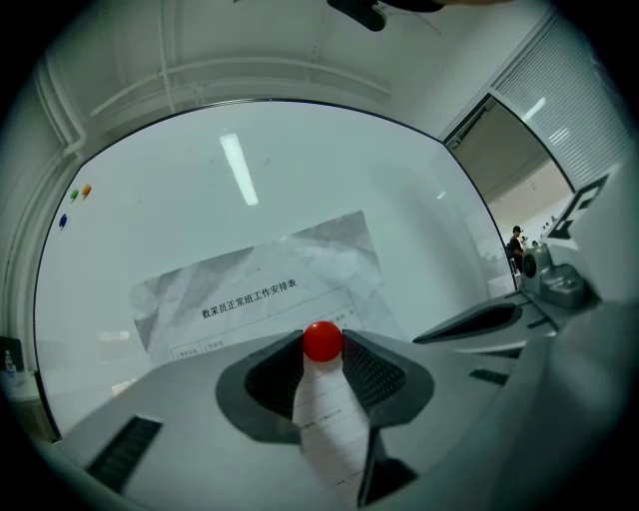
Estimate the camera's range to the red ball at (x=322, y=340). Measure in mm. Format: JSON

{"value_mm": 102}

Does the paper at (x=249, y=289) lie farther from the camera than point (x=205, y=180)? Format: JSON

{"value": false}

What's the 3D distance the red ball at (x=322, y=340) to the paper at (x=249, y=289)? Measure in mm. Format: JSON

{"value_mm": 70}

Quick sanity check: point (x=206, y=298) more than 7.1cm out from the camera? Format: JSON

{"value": true}

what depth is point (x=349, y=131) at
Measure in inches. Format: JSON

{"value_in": 8.7}

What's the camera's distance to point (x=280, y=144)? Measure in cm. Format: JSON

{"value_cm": 17.3}

